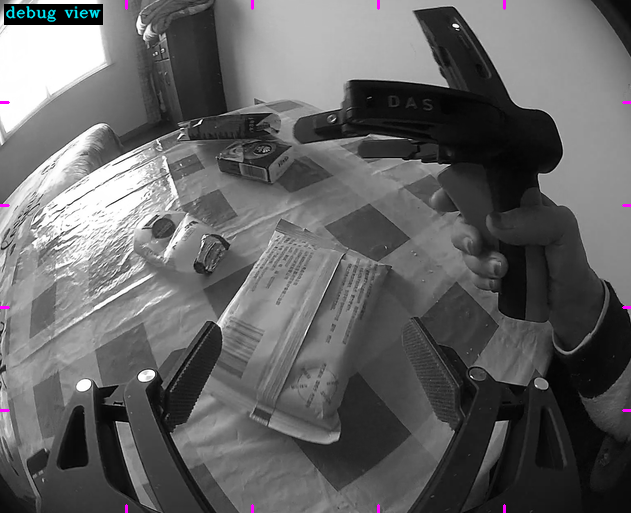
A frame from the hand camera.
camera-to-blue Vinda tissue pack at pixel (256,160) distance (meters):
0.241
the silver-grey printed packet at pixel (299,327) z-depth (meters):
0.136
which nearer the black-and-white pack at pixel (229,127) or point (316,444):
point (316,444)
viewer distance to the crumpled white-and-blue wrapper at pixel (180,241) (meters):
0.173
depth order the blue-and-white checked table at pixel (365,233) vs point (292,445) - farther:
blue-and-white checked table at pixel (365,233)
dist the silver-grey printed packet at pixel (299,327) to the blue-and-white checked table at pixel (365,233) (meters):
0.112
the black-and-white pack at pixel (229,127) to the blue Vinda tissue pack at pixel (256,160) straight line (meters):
0.071
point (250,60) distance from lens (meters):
0.889
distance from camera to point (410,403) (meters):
0.129
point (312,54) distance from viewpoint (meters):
0.617
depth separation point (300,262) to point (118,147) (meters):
0.929
